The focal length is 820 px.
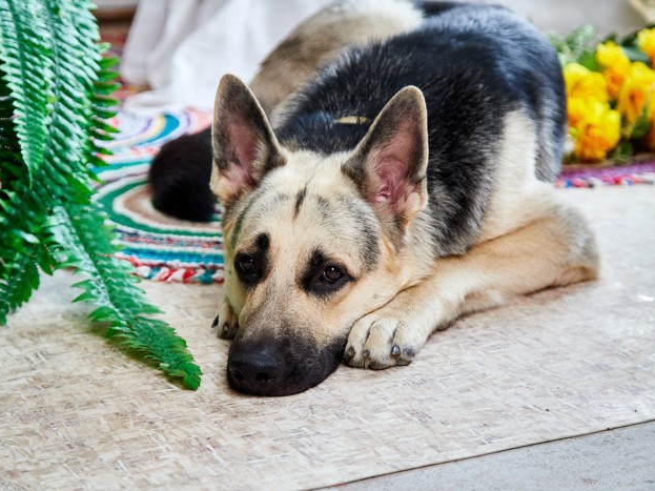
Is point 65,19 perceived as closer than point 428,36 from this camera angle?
Yes

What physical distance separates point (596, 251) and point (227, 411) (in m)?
1.48

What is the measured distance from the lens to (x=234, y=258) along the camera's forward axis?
7.62 feet

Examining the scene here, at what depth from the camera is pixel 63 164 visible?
230 cm

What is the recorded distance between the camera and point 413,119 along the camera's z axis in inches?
88.8

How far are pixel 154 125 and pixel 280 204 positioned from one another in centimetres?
272

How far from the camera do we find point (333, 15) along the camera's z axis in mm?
3837

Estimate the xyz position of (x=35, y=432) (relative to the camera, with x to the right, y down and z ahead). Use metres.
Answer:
(-0.70, 0.45, 1.94)

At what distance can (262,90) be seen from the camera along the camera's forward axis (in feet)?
12.3

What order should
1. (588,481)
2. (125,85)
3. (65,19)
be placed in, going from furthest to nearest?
(125,85), (65,19), (588,481)

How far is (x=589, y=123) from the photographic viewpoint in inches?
165

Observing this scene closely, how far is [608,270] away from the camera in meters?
2.97

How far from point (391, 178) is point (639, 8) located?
14.7 feet

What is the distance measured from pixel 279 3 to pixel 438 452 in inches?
172

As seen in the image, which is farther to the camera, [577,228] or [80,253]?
[577,228]

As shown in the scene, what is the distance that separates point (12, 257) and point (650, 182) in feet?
9.78

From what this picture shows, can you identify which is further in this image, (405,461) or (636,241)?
(636,241)

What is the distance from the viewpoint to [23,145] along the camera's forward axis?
2.20 m

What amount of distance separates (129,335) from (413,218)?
907 millimetres

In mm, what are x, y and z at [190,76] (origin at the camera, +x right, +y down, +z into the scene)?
(-902, -1117, 5384)

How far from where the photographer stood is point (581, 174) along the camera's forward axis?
13.6 feet

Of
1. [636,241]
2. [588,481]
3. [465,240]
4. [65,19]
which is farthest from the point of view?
[636,241]

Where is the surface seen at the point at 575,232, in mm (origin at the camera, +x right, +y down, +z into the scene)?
(852, -43, 2824)
